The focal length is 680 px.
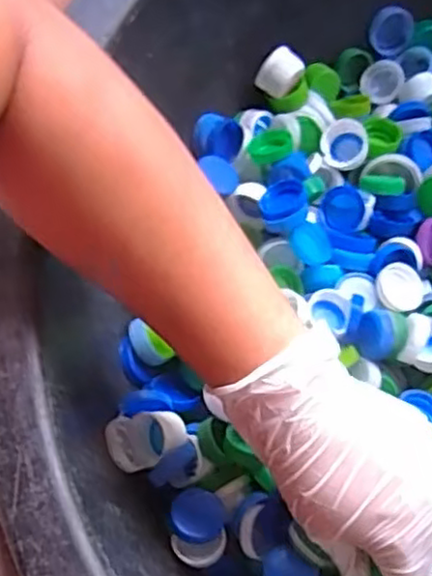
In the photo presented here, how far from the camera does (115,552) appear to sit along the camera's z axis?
307mm

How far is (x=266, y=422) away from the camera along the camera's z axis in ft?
1.002

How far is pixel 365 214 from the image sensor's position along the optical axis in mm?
472

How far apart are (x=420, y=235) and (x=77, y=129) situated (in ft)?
0.913

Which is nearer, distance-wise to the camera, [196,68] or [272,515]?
[272,515]

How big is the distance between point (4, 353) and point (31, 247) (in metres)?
0.055

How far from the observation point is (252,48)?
0.494 meters

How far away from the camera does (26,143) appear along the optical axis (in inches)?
10.42

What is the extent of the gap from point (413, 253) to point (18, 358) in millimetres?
263

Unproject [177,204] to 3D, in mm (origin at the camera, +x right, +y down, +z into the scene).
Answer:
(-16, -35, 293)

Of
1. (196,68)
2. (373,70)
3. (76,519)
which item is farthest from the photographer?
(373,70)

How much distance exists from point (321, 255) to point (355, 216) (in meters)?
0.039

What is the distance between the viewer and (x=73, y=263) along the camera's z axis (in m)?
0.303

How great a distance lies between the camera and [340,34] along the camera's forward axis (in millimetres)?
523

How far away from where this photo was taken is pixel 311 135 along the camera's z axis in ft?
1.601

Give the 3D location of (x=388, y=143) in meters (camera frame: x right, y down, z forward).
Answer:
(0.124, -0.103, 0.498)

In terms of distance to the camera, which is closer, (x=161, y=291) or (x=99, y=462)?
(x=161, y=291)

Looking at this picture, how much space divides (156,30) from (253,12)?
3.52 inches

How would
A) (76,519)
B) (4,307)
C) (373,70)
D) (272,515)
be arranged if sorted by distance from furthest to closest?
(373,70) → (272,515) → (4,307) → (76,519)

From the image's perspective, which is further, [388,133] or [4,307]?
[388,133]

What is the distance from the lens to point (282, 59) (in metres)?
0.485

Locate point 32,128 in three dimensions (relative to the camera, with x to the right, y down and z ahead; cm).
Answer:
(-6.8, -5.9, 26.2)

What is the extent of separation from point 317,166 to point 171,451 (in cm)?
22.7
